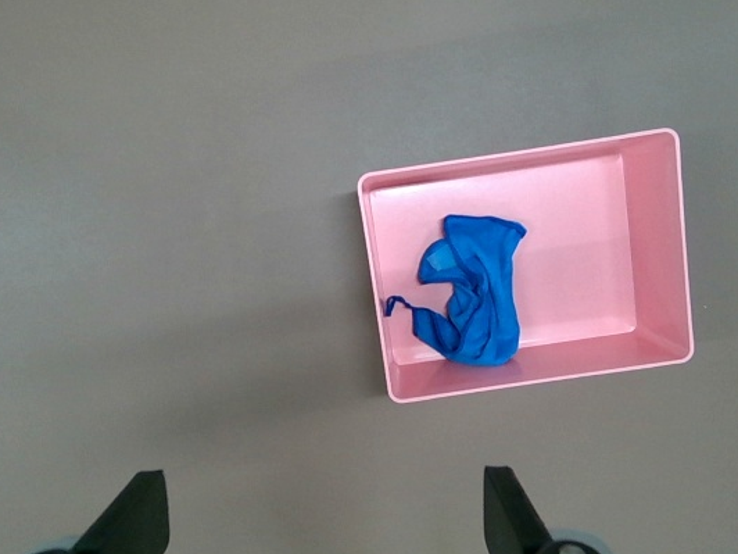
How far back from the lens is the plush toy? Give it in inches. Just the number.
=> Not in this picture
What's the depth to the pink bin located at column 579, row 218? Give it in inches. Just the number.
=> 25.3
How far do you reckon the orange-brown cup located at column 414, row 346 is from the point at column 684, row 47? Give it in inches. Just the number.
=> Not visible
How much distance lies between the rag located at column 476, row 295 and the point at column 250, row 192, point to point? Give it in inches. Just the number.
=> 11.5
